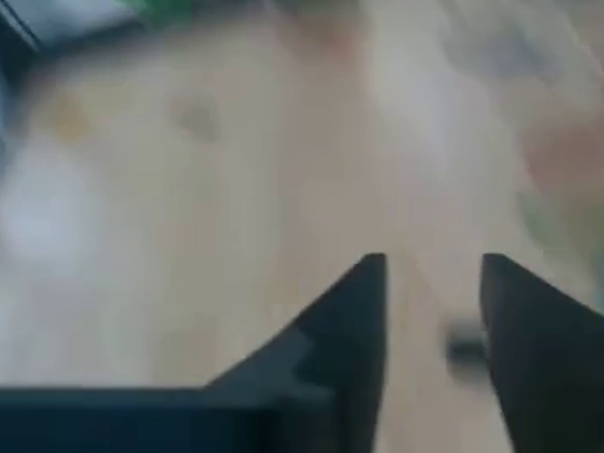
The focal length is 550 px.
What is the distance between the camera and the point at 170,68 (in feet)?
2.034

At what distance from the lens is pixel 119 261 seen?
450mm

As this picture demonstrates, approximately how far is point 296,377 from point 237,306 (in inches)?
12.78

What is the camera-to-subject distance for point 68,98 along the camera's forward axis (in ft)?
2.114

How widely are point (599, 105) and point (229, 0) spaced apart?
1.424ft

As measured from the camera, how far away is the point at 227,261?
16.24 inches

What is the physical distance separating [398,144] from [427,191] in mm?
58

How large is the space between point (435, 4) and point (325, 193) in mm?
261

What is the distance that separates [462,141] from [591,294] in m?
0.159

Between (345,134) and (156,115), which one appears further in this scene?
(156,115)

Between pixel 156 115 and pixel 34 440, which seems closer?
pixel 34 440

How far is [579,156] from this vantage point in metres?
0.365

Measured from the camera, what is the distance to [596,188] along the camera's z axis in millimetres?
344

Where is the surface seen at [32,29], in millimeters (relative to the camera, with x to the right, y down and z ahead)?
(-318, -237, 699)

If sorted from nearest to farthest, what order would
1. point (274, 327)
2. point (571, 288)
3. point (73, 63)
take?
point (571, 288) < point (274, 327) < point (73, 63)

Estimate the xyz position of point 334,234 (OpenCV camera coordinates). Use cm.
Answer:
(2.4, 0.5, 39.6)

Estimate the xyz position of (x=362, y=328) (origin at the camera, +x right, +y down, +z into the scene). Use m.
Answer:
(0.008, 0.014, 0.075)

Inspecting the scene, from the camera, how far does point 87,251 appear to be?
469 millimetres

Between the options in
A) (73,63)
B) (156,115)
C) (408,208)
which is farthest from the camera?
(73,63)

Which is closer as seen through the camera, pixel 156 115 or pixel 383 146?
pixel 383 146

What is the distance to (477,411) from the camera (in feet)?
0.936

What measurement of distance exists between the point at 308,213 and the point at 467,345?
0.526 feet

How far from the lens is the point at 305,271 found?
1.257 feet
